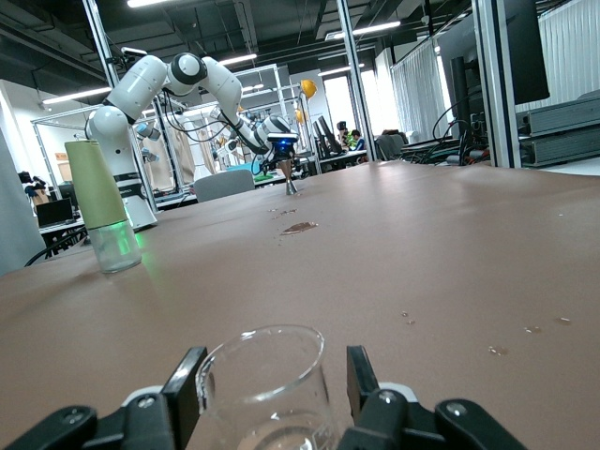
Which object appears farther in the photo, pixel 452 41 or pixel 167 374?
pixel 452 41

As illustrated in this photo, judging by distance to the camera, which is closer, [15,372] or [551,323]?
[551,323]

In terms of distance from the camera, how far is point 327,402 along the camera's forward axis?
0.584 feet

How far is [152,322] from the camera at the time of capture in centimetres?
36.5

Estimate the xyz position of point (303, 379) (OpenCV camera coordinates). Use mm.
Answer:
(0, 56, 133)

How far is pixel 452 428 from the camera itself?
0.10m

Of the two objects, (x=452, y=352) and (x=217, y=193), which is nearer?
(x=452, y=352)

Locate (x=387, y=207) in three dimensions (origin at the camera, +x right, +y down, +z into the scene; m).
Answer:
(0.156, -0.035, 0.666)

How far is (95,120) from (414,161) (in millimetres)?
1140

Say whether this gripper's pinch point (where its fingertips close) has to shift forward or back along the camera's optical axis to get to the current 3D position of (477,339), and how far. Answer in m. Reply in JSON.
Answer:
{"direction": "forward", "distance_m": 0.054}

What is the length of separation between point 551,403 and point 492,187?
0.52 meters

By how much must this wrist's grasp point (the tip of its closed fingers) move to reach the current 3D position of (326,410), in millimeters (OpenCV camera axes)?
(22, 25, 3)

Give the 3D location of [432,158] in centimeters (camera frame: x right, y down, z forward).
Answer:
(47.8, -24.8, 132.7)

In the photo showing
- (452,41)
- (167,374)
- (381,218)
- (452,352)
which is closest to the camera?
(452,352)

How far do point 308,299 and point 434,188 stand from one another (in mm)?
501

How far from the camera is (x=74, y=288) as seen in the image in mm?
591

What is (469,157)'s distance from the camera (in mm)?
1087

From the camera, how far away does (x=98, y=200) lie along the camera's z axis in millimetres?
617

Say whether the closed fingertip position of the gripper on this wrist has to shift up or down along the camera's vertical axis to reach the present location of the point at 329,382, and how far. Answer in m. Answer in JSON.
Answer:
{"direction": "down", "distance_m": 0.031}

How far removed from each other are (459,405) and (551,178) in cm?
59.6

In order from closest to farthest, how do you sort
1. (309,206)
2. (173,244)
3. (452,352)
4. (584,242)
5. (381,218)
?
(452,352) < (584,242) < (381,218) < (173,244) < (309,206)

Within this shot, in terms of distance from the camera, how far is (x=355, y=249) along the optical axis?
1.491 ft

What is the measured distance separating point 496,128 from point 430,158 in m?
0.64

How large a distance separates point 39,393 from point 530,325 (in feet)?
1.15

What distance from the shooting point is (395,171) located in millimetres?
1217

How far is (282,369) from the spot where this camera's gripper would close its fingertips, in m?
0.009

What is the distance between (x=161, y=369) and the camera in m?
0.27
